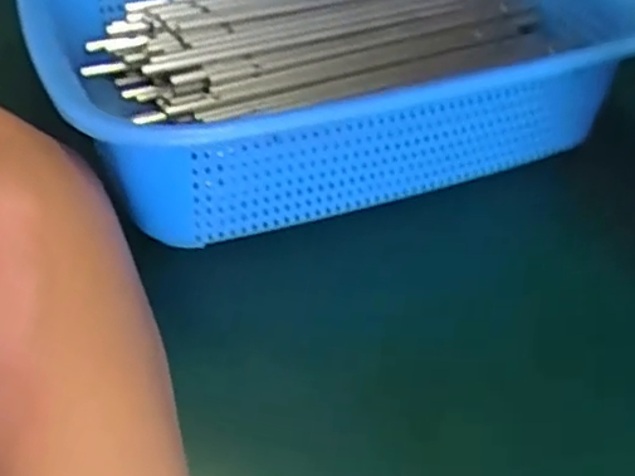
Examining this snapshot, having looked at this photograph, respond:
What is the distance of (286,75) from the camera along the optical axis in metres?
0.369

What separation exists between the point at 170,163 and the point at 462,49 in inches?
7.71

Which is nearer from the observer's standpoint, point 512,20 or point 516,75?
point 516,75

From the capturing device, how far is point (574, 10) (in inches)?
15.18

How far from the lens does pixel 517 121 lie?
340mm

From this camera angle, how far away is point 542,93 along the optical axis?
0.320 meters

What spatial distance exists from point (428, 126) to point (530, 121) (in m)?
0.057

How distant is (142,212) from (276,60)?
11.7 centimetres

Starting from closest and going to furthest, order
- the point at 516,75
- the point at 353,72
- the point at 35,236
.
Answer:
the point at 35,236 → the point at 516,75 → the point at 353,72

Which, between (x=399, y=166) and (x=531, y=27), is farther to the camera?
(x=531, y=27)

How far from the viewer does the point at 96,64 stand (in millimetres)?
390

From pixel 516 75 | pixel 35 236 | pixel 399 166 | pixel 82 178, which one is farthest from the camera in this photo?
pixel 399 166

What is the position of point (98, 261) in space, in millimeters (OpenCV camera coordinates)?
(-73, 8, 250)

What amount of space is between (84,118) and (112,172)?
0.028 metres

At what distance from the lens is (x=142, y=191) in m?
0.290

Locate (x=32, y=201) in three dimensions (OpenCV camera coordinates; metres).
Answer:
(-0.095, -0.012, 0.250)

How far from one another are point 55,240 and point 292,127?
9.2 cm

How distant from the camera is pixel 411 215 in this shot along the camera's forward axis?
36.2 centimetres

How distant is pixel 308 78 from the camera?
0.376 metres

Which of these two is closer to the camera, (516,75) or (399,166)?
(516,75)

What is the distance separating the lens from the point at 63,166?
0.271 meters

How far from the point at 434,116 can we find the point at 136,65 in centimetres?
16.2

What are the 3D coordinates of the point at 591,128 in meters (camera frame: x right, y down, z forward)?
(0.137, -0.055, 0.365)
